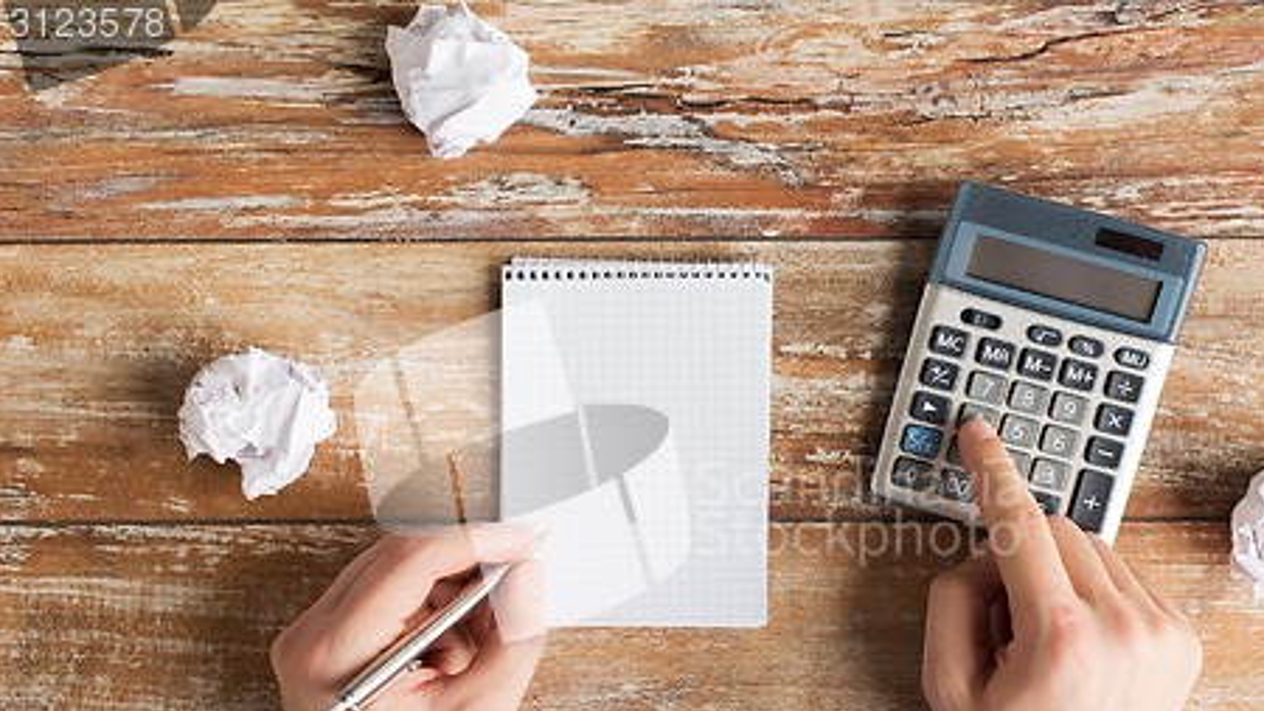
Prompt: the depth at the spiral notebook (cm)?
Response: The depth is 106.9 centimeters.

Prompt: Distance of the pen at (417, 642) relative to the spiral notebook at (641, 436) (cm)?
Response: Somewhere around 15.3 centimeters.

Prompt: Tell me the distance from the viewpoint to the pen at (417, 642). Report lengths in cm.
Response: Depth: 99.5 centimeters.

